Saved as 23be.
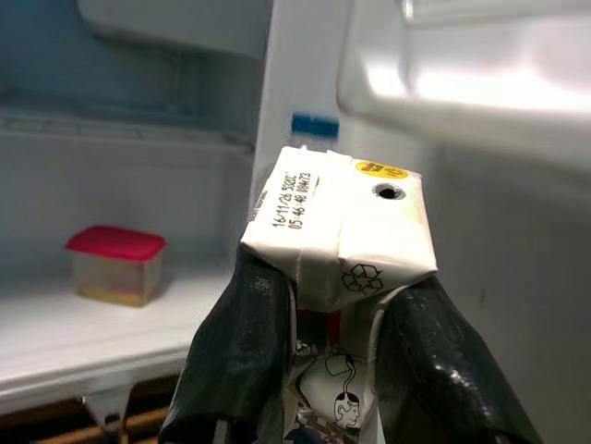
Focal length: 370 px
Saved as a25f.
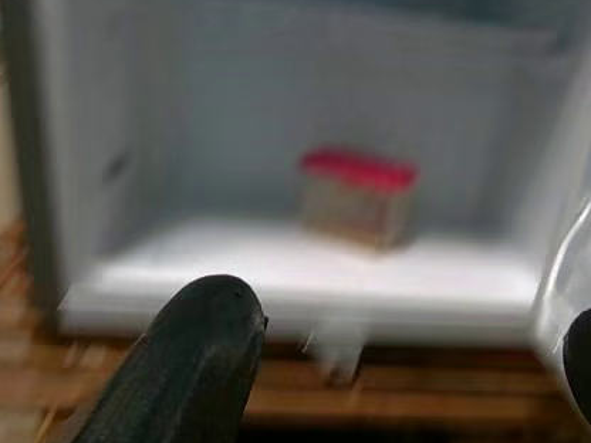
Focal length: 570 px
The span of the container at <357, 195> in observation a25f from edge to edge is 9.0cm.
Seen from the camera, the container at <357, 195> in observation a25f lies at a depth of 46.6cm.
